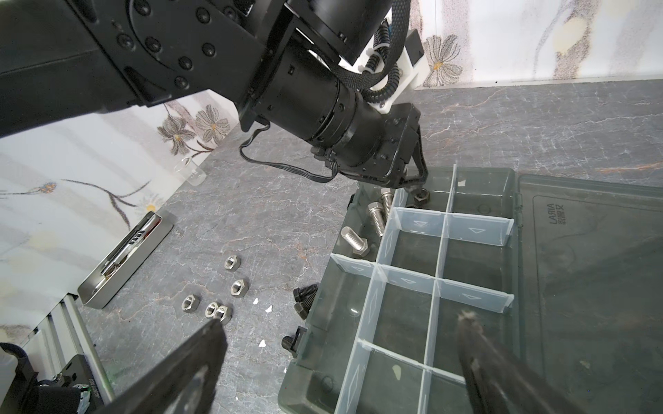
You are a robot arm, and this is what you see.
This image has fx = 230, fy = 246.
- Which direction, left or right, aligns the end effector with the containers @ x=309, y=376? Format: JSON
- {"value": "left"}
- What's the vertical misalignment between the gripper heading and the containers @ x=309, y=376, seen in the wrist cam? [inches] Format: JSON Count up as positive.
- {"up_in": -7.7}
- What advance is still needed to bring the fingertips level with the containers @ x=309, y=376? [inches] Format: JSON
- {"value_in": 3.6}
